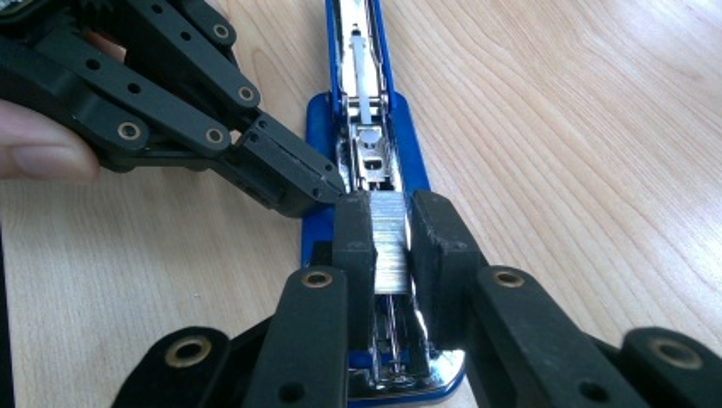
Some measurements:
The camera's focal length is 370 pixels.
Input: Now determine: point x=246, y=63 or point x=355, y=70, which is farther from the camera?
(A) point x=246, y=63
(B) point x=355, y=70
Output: (A) point x=246, y=63
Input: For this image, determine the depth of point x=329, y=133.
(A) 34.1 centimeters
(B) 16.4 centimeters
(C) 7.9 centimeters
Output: (B) 16.4 centimeters
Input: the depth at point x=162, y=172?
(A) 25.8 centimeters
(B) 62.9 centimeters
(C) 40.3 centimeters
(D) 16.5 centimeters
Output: (D) 16.5 centimeters
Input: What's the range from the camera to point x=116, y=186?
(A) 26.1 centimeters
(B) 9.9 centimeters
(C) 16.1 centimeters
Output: (C) 16.1 centimeters
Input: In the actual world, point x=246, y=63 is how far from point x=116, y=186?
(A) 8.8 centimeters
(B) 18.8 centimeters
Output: (A) 8.8 centimeters
